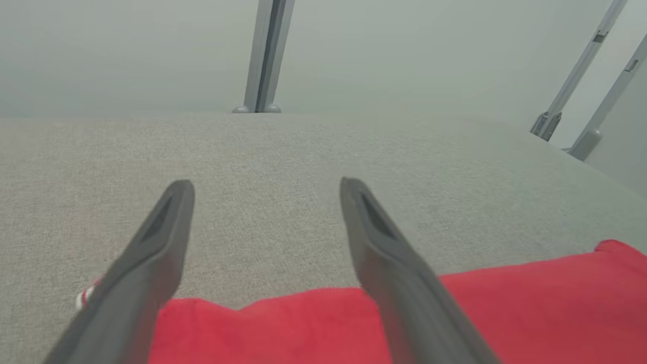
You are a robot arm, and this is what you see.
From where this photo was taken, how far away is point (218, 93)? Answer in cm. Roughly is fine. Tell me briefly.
Somewhere near 69 cm.
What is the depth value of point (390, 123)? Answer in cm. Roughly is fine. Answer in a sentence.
The depth is 51 cm.
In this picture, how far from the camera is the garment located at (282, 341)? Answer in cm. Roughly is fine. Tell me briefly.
Depth: 18 cm.
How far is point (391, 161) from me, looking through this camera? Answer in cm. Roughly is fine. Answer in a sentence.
I'd estimate 40 cm.
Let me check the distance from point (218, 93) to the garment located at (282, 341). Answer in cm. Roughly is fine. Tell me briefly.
Close to 60 cm.
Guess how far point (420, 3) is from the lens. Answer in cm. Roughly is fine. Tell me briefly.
79 cm.
